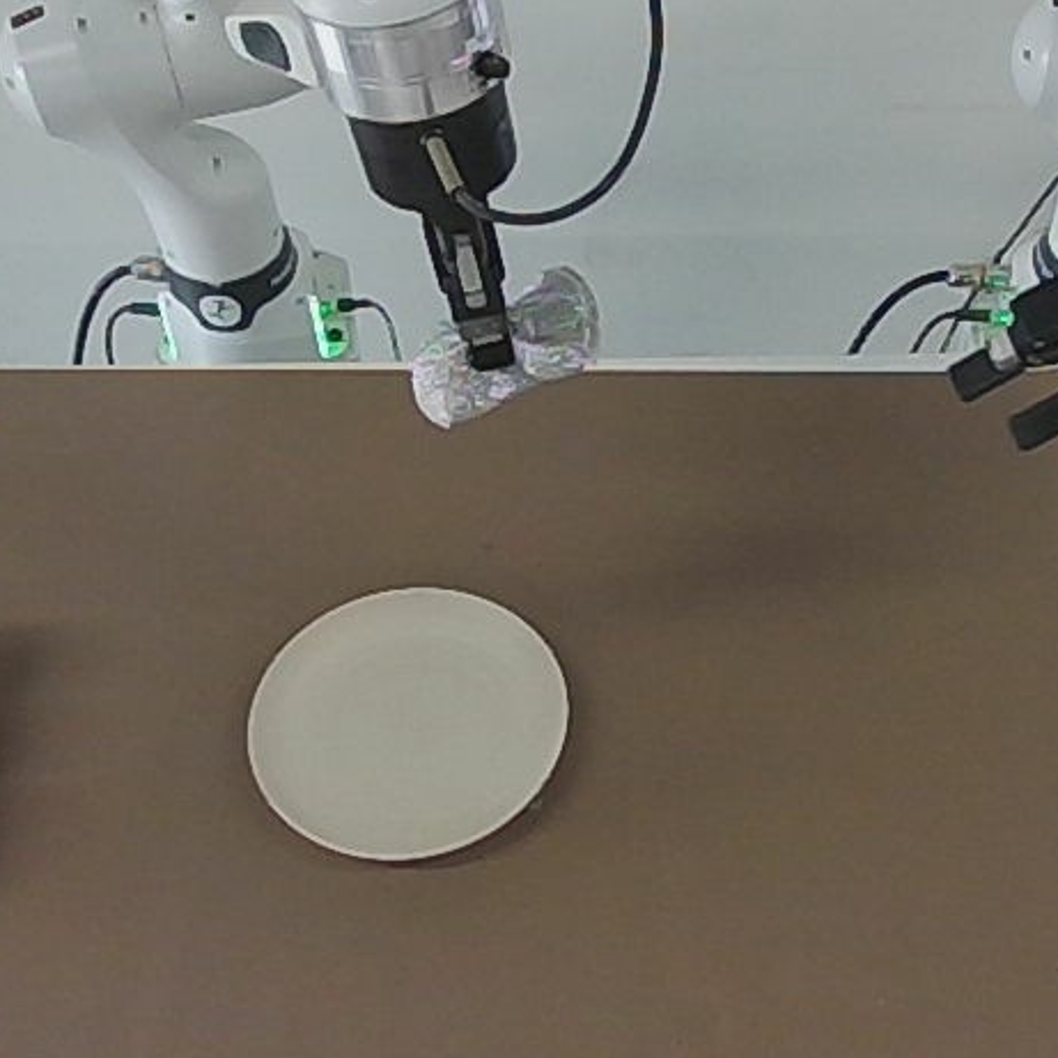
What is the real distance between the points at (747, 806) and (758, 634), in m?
0.151
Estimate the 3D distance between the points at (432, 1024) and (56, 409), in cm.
65.6
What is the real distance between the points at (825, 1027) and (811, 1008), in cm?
1.5
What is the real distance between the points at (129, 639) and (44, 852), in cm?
18.0
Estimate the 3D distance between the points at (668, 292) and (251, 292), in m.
0.830
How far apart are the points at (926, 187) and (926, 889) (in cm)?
119.6
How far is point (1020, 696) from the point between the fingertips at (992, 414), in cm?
33.4
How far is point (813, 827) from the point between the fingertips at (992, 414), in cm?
34.2
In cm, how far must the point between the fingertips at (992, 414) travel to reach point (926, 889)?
34.7
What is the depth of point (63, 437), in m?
1.186
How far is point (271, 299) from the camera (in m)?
1.303
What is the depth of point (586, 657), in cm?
106.4
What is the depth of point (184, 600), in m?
1.088
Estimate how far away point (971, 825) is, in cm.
99.0
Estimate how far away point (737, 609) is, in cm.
109.9
